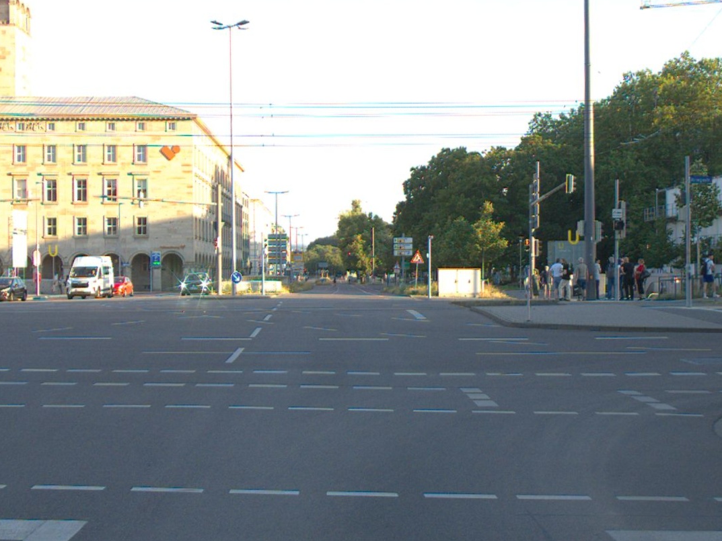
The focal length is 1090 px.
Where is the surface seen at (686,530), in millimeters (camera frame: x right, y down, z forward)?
(2031, 1547, 6786)

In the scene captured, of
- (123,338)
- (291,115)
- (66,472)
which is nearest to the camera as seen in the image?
(66,472)

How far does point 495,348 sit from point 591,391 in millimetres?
6292

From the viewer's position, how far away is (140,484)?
783 cm

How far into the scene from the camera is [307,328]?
2608cm

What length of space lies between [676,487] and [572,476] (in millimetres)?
796

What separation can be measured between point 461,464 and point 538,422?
2738 millimetres

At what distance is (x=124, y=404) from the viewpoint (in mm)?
12250

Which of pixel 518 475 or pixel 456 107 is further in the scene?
pixel 456 107

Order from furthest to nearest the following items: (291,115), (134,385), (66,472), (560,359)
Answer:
(291,115)
(560,359)
(134,385)
(66,472)

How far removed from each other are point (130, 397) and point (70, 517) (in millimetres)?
6183

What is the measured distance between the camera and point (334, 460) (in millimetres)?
9046

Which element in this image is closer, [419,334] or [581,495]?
[581,495]

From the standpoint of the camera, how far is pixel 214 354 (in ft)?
62.3

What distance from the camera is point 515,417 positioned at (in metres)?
11.8

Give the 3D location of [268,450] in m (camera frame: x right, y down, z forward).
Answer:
(-0.80, 1.49, 9.41)

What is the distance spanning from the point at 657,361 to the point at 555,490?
1042 cm

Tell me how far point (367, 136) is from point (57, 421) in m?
26.0

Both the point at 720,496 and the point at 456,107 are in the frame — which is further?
the point at 456,107

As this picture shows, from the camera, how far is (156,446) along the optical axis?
9.54 metres

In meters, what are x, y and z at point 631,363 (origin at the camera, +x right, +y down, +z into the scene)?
(4.36, 1.42, 17.54)

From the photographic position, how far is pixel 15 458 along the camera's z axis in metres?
8.79

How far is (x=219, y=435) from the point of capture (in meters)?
10.2
